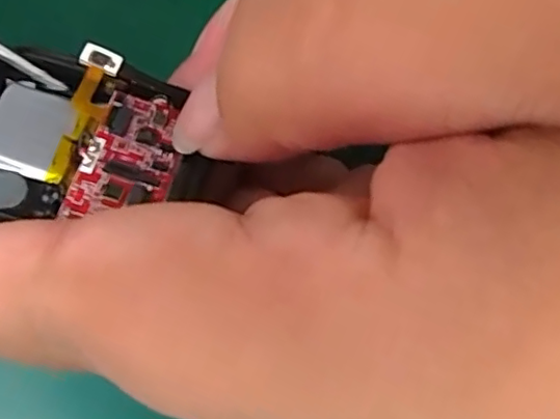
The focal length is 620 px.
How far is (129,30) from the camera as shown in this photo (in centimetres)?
17.3

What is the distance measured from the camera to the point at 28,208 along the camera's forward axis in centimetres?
8.9

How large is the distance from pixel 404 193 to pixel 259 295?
1.8 centimetres

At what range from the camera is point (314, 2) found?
70 mm

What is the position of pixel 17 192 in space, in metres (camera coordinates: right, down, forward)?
(-0.039, -0.003, 0.090)

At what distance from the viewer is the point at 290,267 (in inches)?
2.41

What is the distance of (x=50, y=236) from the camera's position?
0.073m

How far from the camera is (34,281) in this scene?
2.75 inches

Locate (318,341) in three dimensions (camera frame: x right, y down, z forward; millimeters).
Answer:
(3, 12, 57)

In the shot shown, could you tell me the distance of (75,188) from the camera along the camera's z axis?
0.309ft

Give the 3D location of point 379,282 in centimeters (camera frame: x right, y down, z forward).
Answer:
(0.9, 0.7, 5.8)

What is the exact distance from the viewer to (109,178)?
9.7cm

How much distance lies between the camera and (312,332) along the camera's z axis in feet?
0.189
